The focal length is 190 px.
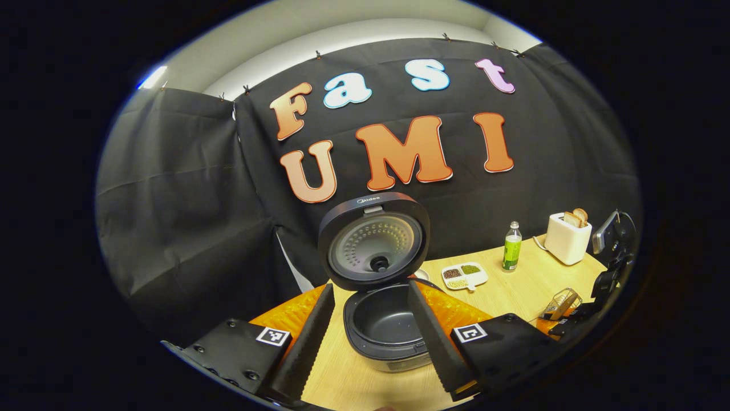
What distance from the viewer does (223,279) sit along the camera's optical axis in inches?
22.34

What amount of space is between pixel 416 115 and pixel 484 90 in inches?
15.09

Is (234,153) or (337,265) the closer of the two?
(337,265)

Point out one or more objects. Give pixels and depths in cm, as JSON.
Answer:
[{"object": "rice cooker", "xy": [388, 325], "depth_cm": 36.6}]

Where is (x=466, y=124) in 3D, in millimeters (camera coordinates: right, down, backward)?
(422, -393, -592)

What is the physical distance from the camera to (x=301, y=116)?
783mm

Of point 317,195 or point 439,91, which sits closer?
point 439,91

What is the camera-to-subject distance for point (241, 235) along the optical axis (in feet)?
2.538

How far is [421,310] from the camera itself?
0.343ft

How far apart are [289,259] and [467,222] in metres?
1.068

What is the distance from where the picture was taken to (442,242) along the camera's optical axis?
757mm

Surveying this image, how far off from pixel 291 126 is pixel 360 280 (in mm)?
873

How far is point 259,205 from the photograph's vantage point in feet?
3.165

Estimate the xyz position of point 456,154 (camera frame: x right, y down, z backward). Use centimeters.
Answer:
(37.4, -24.4, -64.1)

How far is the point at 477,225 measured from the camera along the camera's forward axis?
69.8 cm

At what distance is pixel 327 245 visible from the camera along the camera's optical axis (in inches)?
12.92

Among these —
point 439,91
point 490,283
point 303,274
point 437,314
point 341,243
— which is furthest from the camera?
point 303,274

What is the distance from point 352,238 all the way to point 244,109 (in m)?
1.207
